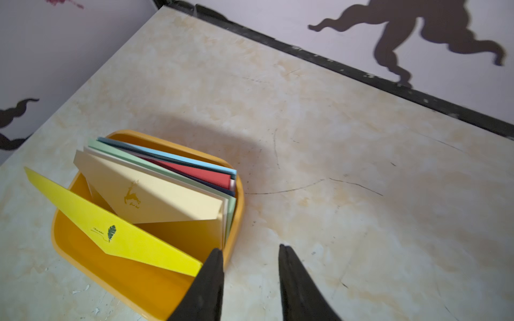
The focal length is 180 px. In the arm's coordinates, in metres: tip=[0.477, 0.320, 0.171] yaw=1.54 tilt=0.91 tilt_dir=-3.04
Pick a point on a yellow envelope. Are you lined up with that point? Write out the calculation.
Yellow envelope: at (124, 241)
Where the gripper would land, going straight down: (271, 249)
Offset right in the image ≈ -0.133 m
Offset up in the image ≈ 0.007 m
Image right, in the arm's axes = (cos(yaw), sin(yaw)) = (cos(1.54), sin(1.54)) = (0.031, 1.000)
Image up, in the arm's axes = (-sin(yaw), cos(yaw)) = (-1.000, 0.031)
Move = offset right · image right + offset up · image up = -0.133 · (0.031, 1.000) + 0.007 · (-1.000, 0.031) = (-0.011, -0.133) m
Target = tip + move = (0.477, 0.320) + (-0.011, -0.133) = (0.466, 0.187) m
Distance to move = √((-0.011)² + (-0.133)²) = 0.133 m
Lined up (within 0.02 m)? 0.133 ≥ 0.02, so no
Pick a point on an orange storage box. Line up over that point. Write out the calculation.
Orange storage box: at (150, 288)
Where the gripper would land, going straight down: (271, 249)
Offset right in the image ≈ -0.136 m
Offset up in the image ≈ -0.038 m
Image right, in the arm's axes = (cos(yaw), sin(yaw)) = (cos(1.54), sin(1.54)) = (0.031, 1.000)
Image up, in the arm's axes = (-sin(yaw), cos(yaw)) = (-1.000, 0.031)
Move = offset right · image right + offset up · image up = -0.136 · (0.031, 1.000) + (-0.038) · (-1.000, 0.031) = (0.034, -0.137) m
Target = tip + move = (0.477, 0.320) + (0.034, -0.137) = (0.511, 0.183) m
Distance to move = √(0.034² + (-0.137)²) = 0.141 m
Lined up to begin with (within 0.02 m)? 0.141 ≥ 0.02, so no
